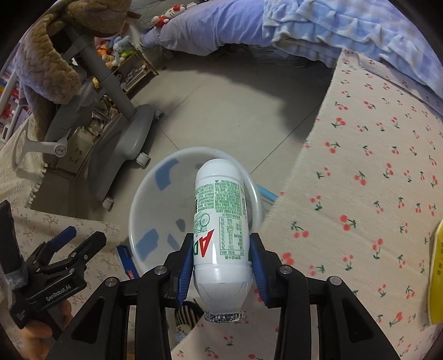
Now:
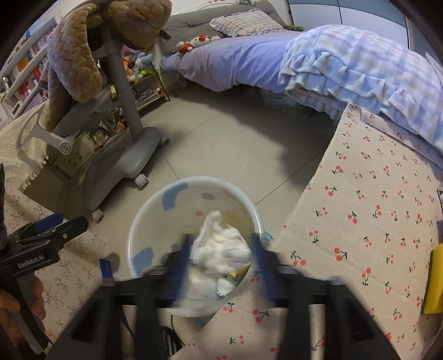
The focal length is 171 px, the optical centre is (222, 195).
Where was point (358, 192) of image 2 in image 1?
[364, 147]
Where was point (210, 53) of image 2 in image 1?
[188, 20]
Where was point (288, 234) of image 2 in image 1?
[287, 202]
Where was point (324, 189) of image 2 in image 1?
[325, 145]
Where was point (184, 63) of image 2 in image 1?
[163, 35]
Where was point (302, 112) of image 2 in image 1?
[296, 62]
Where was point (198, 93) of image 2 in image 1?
[185, 61]
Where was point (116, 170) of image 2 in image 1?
[116, 155]
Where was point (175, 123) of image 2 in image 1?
[167, 95]
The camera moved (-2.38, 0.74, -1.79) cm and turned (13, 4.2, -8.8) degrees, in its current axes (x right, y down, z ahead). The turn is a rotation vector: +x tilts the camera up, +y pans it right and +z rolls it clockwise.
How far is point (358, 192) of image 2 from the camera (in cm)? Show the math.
In image 1: (364, 147)
Lens distortion: too large to triangulate
Depth ≈ 16.0 cm
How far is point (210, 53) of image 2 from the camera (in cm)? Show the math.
In image 1: (188, 20)
Lens distortion: too large to triangulate
Depth ≈ 67.4 cm
